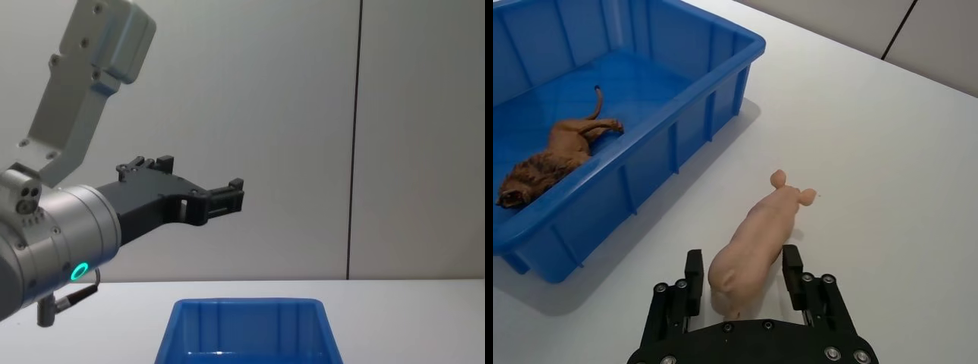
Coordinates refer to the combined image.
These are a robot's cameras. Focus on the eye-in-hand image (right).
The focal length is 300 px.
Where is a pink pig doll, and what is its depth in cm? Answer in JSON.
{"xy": [758, 228], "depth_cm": 16.1}
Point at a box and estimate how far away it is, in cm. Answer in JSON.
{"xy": [751, 49], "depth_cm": 23.4}
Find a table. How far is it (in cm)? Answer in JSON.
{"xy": [872, 151], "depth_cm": 28.8}
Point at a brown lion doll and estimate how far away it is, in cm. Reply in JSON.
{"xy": [554, 156], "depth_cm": 18.4}
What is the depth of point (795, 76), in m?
0.354
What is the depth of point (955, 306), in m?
0.201
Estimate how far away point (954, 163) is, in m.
0.294
